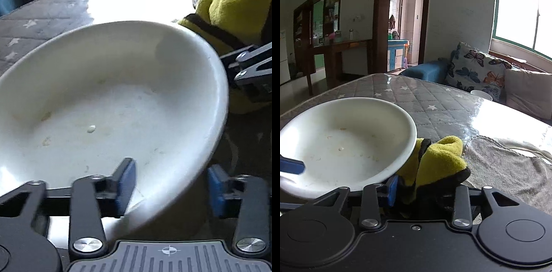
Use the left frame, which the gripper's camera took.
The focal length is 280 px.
Check which of the point at (197, 108) and the wide white bowl @ (97, 96) is farther from the camera. Answer: the wide white bowl @ (97, 96)
From the camera, how far is the point at (201, 87)? No need to be exact. Answer: 19 centimeters
What's the depth of the point at (125, 86) in this frame? No need to be exact. Answer: 25 centimeters
